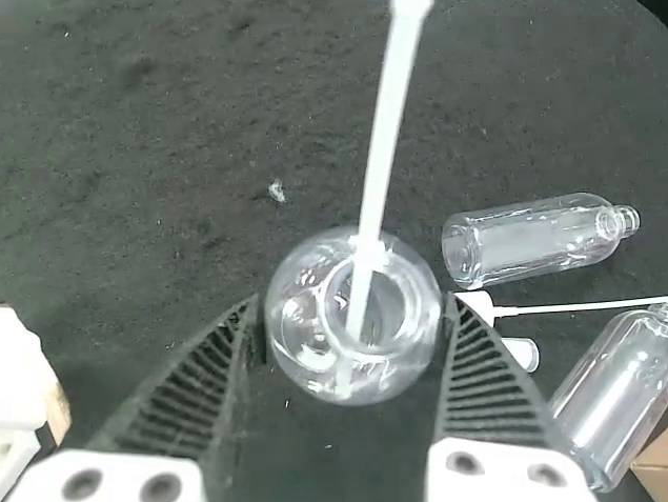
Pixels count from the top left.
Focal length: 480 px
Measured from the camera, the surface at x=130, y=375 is 23 centimeters away.
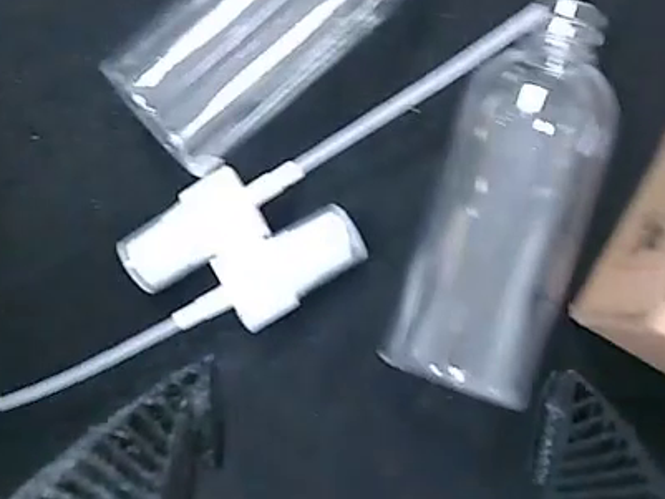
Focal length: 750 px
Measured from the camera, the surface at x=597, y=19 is 24 centimeters away.
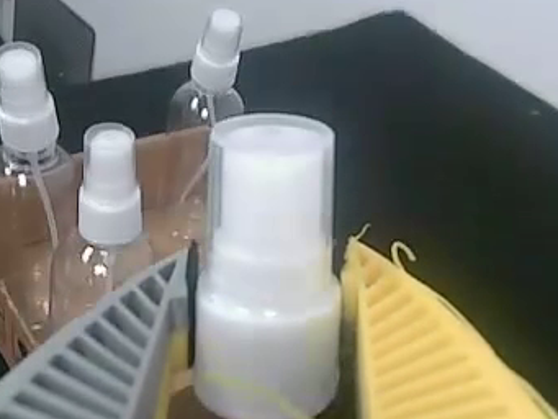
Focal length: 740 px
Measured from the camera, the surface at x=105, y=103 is 55 centimeters away.
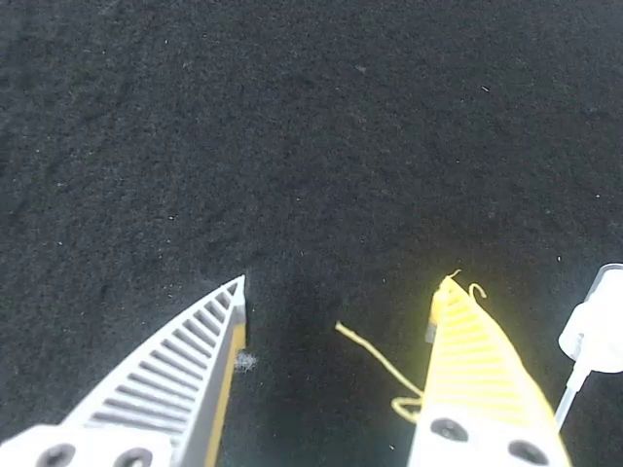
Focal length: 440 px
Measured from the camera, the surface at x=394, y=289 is 18 centimeters away.
